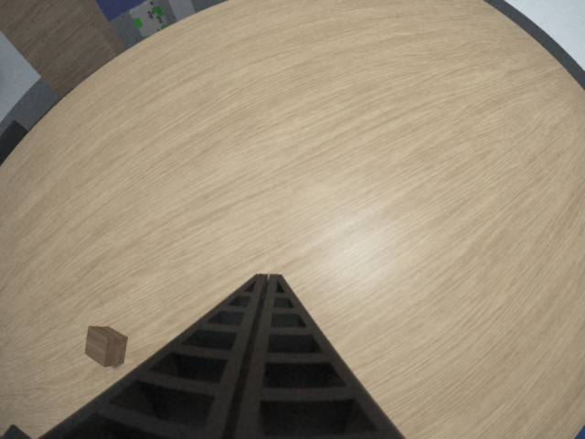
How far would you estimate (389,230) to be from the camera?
21.8 centimetres

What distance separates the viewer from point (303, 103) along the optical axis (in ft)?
0.901

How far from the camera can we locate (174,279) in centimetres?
22.2

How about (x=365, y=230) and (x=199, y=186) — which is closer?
(x=365, y=230)

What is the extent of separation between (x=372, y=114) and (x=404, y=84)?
77 mm

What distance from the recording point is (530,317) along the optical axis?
0.171 m

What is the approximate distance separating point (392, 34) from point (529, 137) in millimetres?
259

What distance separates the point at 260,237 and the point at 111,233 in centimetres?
18.0

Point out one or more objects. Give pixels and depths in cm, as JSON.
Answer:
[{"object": "cube", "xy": [105, 346], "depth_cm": 17.5}]

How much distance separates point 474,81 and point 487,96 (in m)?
0.030

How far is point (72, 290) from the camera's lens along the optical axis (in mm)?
227

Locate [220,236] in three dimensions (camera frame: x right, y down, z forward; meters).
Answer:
(-0.066, 0.016, 0.232)

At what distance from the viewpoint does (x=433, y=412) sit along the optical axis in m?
0.159

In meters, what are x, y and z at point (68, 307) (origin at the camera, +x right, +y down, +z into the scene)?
(-0.277, 0.109, 0.221)

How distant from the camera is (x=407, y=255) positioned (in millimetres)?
210

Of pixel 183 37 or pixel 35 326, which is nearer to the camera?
pixel 35 326

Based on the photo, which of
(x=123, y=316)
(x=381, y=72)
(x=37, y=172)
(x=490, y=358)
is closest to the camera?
(x=490, y=358)

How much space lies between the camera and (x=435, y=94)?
0.267 meters
